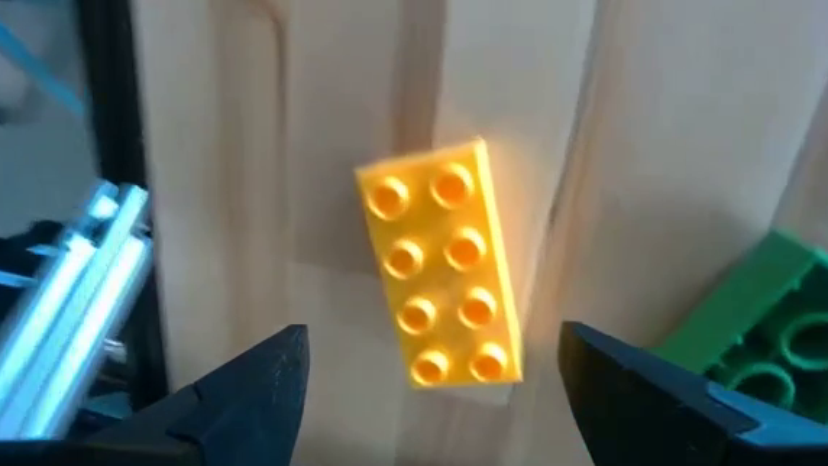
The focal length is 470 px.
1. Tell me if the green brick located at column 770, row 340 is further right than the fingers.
Yes
